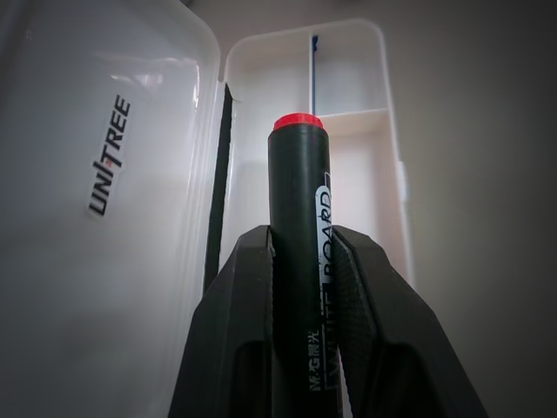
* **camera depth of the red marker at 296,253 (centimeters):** 9.0
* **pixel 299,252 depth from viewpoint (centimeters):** 9.0
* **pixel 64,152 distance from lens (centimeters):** 12.0
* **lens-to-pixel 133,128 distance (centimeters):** 14.5
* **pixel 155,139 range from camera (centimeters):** 15.3
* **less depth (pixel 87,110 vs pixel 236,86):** pixel 87,110
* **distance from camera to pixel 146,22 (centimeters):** 16.3
